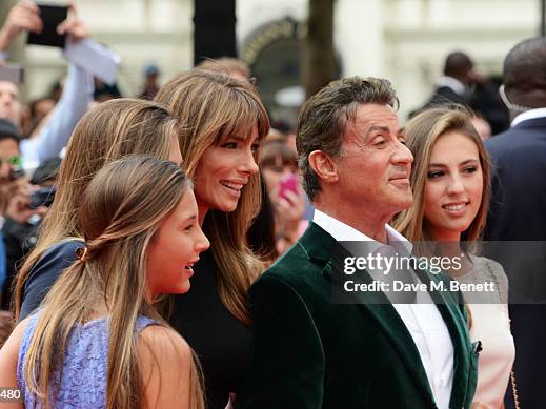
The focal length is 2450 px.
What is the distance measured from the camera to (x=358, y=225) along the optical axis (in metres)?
7.87

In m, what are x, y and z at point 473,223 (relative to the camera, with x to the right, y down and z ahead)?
(0.79, 0.07, 9.58)

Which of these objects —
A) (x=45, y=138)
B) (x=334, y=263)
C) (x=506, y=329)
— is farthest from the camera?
(x=45, y=138)

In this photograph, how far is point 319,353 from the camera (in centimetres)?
713

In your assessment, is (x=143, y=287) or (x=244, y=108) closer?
(x=143, y=287)

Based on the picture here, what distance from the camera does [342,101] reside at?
8102 millimetres

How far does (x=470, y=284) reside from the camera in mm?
9109

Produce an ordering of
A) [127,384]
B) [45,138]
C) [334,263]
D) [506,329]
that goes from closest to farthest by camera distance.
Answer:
[127,384] < [334,263] < [506,329] < [45,138]

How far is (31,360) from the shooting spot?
250 inches

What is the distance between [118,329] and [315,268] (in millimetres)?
1319

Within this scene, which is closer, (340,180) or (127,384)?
(127,384)

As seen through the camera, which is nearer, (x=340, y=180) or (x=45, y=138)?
(x=340, y=180)

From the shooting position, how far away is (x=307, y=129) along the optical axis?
8.21 meters

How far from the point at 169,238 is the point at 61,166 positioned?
125cm

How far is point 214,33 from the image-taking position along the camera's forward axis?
1400 centimetres

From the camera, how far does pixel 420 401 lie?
7242 millimetres

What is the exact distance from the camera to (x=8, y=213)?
13.6m

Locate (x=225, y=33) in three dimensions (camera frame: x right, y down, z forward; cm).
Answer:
(-27, -98, 1400)

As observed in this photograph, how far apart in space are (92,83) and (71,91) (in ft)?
2.36

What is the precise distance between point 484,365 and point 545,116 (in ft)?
10.3

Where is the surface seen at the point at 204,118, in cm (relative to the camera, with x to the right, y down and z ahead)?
(-23, -29, 830)

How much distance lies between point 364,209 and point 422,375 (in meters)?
0.80

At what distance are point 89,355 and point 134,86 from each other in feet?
172
